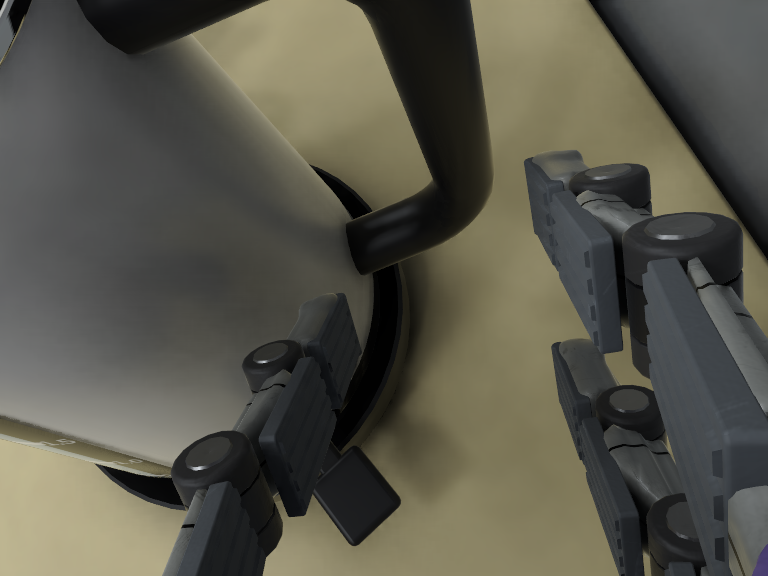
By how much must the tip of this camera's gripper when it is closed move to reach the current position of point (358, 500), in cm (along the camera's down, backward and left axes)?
(6.9, -7.5, 2.5)

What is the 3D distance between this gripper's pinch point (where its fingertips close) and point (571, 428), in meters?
0.043

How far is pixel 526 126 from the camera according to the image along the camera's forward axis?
1.006 ft

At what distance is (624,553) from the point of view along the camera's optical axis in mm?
108

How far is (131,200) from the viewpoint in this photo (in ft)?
0.399

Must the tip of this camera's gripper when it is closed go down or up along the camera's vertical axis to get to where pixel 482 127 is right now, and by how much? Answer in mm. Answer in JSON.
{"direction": "up", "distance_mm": 61}

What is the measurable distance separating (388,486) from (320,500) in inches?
1.08

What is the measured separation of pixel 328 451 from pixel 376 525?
3.4 centimetres

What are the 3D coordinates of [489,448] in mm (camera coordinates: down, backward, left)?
(72, -256, -47)

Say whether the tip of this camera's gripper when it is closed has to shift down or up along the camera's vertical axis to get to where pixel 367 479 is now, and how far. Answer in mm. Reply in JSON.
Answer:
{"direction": "down", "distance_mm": 61}

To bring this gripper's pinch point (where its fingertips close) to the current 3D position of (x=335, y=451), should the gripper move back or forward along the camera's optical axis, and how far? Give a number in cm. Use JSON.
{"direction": "forward", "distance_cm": 8.4}

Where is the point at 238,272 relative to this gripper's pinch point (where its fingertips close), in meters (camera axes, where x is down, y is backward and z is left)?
(-0.018, -0.013, 0.056)

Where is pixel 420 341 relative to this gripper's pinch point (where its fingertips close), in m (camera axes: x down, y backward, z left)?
(0.013, -0.133, -0.002)

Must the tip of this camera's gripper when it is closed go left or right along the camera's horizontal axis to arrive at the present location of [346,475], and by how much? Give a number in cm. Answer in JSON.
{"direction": "left", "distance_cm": 3.0}

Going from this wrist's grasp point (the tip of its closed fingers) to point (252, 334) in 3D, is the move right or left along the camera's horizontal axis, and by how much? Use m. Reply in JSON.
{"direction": "left", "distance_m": 0.056}

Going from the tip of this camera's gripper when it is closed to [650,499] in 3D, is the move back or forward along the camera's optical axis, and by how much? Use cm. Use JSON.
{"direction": "back", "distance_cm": 3.7}

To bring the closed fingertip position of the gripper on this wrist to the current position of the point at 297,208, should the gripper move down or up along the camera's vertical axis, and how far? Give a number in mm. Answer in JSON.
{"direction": "up", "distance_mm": 39}

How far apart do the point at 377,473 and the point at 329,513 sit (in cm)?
2.4

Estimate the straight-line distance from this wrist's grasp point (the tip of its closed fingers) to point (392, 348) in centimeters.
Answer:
11.3

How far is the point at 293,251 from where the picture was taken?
0.602 ft
